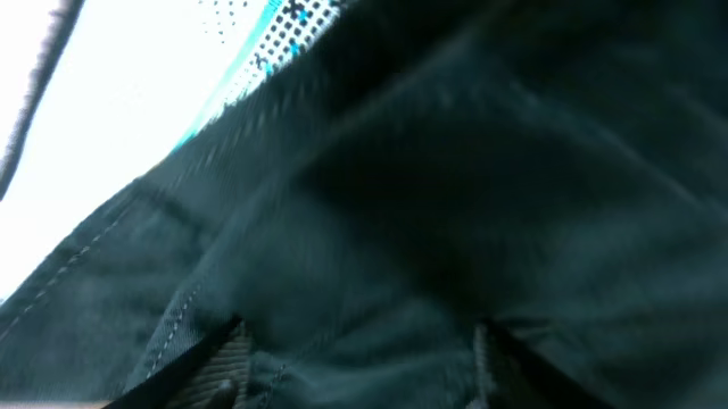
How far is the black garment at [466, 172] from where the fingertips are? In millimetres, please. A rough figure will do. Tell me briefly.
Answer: 50 mm in a straight line.
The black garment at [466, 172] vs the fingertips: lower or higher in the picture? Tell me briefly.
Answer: The black garment at [466, 172] is higher in the picture.
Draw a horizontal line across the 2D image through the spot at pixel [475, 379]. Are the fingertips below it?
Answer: No.
